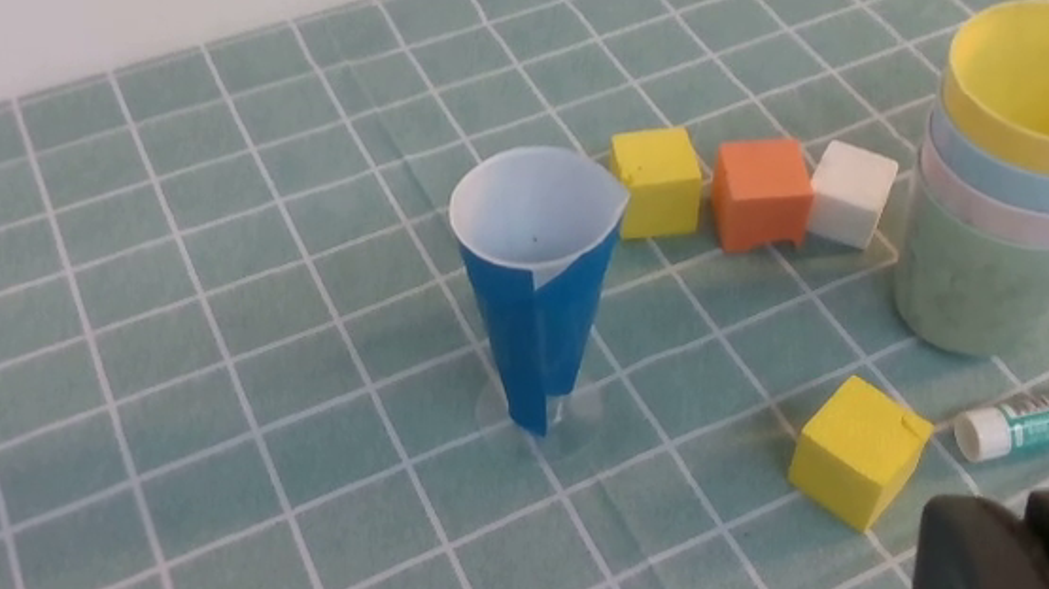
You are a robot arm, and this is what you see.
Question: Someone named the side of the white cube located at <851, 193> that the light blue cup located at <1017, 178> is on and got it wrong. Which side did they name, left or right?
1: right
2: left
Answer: 2

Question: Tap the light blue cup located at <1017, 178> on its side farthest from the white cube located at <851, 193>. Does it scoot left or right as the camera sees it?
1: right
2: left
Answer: 2

